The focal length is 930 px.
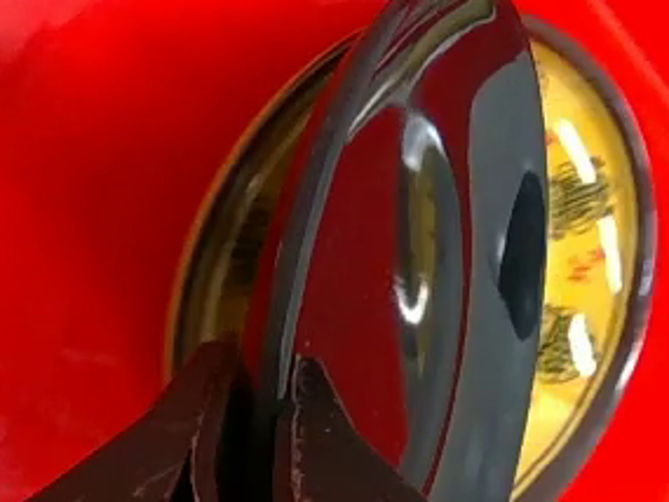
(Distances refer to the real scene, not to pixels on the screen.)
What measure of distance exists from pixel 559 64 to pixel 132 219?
0.111 meters

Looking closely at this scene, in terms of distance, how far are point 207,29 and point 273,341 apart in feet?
0.306

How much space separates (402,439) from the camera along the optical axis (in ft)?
0.576

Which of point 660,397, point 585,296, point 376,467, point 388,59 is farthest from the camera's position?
point 660,397

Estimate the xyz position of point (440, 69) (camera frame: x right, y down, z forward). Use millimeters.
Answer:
(19, -33, 168)

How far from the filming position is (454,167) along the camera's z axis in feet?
0.584

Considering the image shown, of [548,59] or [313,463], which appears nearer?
[313,463]

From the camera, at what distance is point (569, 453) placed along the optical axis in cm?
26.1

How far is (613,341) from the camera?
25.9cm

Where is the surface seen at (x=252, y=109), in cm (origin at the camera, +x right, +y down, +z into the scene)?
(-1.8, -3.1, 20.4)

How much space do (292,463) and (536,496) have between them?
0.179 metres

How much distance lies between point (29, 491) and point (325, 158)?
0.361ft

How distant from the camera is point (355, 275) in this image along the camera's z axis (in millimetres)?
157

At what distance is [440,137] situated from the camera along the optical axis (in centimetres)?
17.3

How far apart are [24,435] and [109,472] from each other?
0.112 meters

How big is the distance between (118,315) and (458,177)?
7.8cm

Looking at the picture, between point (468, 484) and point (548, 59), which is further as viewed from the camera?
point (548, 59)

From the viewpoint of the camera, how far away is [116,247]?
19.4 cm

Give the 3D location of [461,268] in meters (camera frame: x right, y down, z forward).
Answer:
(0.025, 0.004, 0.185)

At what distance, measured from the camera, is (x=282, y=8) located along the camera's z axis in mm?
203

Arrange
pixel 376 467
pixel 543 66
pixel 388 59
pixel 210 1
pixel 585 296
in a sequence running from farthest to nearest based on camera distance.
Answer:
pixel 585 296
pixel 543 66
pixel 210 1
pixel 388 59
pixel 376 467

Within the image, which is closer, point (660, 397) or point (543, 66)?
point (543, 66)

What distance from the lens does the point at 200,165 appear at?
20.0 centimetres
